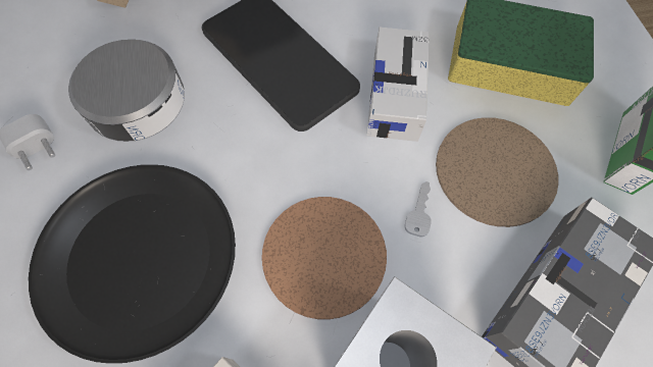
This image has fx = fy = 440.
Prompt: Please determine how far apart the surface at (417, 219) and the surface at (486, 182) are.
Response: about 0.065 metres

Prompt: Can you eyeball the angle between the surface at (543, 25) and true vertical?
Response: about 90°

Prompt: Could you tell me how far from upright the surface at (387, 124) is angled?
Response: about 0°

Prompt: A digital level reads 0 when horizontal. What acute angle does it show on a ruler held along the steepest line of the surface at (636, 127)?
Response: about 90°

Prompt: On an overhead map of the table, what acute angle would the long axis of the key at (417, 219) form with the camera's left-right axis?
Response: about 73°

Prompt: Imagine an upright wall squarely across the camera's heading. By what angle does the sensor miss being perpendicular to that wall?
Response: about 25°

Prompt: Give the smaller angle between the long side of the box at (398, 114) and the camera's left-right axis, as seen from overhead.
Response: about 83°

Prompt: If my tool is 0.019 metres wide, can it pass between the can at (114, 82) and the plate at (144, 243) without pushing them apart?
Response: yes

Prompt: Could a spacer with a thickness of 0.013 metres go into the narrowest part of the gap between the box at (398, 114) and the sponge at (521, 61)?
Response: yes

